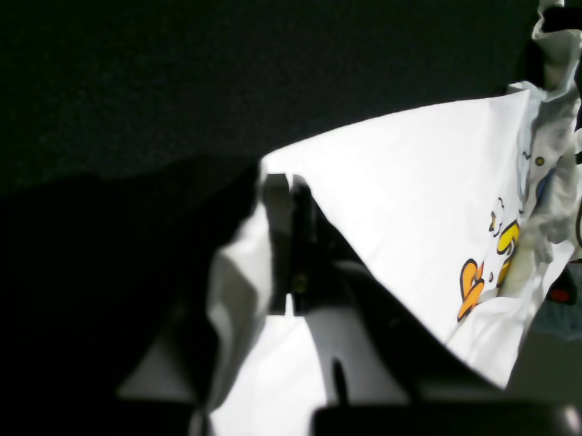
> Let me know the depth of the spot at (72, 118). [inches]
About 3.1 in.
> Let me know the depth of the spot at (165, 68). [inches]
About 3.7 in.
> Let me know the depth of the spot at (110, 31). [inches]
About 3.2 in.
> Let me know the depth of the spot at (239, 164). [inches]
About 4.5 in.
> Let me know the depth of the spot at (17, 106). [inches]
About 2.8 in.
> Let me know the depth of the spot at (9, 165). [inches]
About 2.8 in.
